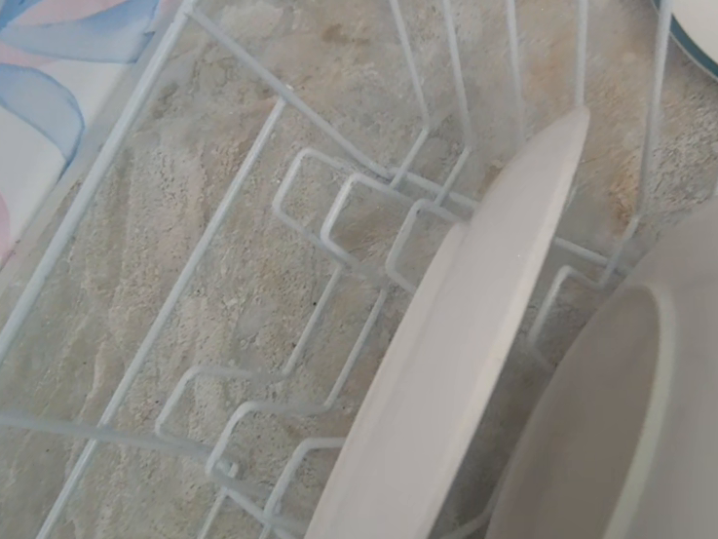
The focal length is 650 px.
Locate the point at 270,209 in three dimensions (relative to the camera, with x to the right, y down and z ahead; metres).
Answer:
(-0.043, -0.029, 0.339)

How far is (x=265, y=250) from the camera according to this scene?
0.33 m

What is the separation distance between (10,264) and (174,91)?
0.14m

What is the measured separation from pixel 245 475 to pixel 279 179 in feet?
0.44

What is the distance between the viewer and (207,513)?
1.021 ft

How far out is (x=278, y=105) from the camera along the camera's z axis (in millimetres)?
332

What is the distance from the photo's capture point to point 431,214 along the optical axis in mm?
299

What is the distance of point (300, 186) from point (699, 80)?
0.19 meters

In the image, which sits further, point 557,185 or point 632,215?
point 632,215

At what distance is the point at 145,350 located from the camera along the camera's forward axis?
33.6 centimetres

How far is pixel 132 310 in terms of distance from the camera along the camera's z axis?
1.179 ft

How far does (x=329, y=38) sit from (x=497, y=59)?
9.7 centimetres

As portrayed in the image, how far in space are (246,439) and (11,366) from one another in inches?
6.32

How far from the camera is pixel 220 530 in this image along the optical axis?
0.31 m

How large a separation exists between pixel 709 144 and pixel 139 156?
298 mm

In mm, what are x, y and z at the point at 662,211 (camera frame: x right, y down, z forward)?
(123, -22, 251)

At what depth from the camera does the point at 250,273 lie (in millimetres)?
334

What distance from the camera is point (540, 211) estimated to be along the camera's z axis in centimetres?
12.1

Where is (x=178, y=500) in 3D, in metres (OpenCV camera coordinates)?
(-0.082, 0.099, 0.319)
